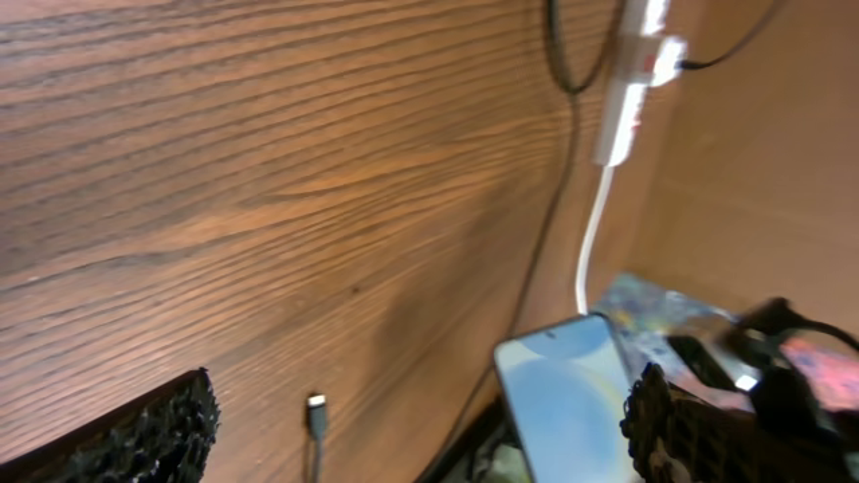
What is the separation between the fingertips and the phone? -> Around 8.3 inches, I'd say.
